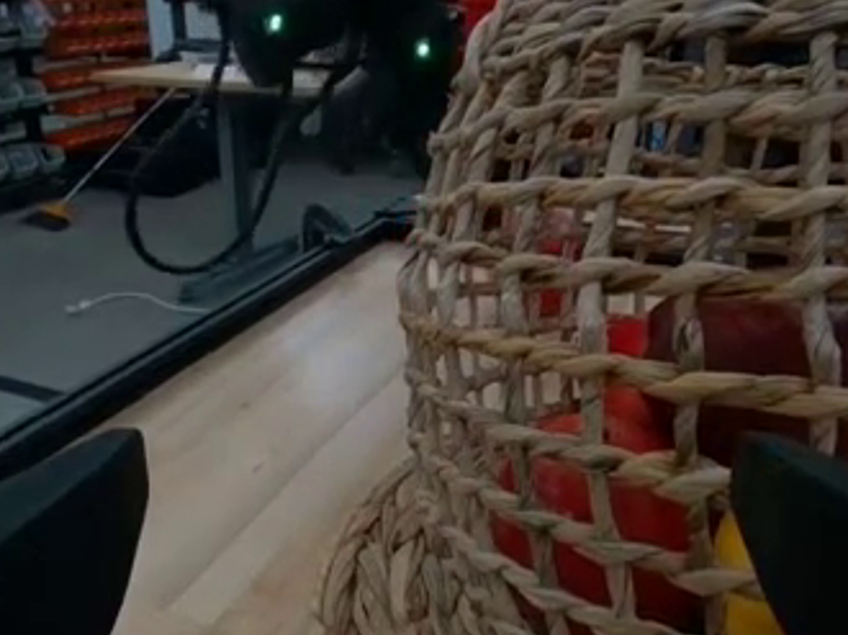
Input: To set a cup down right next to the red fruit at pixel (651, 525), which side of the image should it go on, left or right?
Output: right
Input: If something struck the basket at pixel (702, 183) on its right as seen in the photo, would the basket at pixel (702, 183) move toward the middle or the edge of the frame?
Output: the middle
